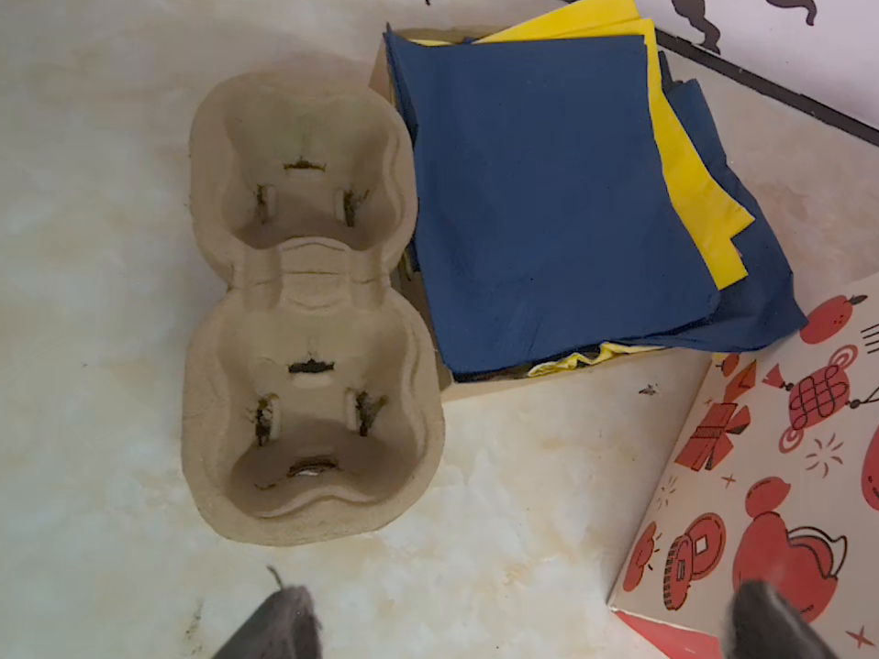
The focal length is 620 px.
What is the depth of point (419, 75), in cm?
37.1
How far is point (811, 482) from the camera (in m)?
0.29
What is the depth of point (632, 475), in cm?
40.5
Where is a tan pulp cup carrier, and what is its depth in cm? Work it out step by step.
Pixel: (314, 420)
Edge pixels: (310, 542), (322, 83)
Apparent span = √((322 − 310)² + (542 − 83)²) = 459 px
True span ≈ 21.2 cm
Distance = focal length × true span / apparent span = 620 × 21.2 / 459 = 28.6 cm
